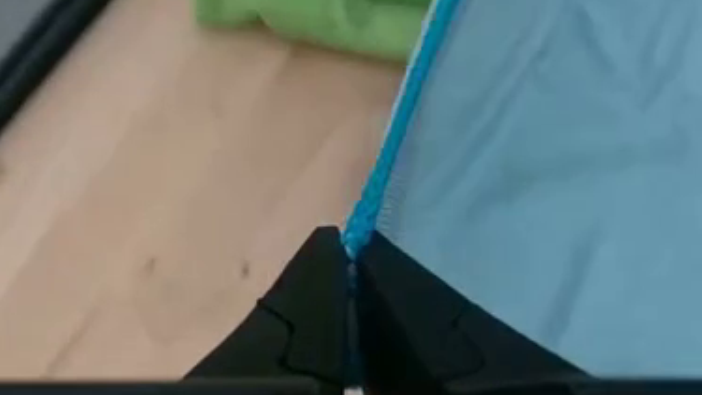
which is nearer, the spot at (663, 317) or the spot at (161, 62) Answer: the spot at (663, 317)
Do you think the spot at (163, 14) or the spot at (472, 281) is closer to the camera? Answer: the spot at (472, 281)
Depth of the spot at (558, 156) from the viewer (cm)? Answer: 30.7 cm
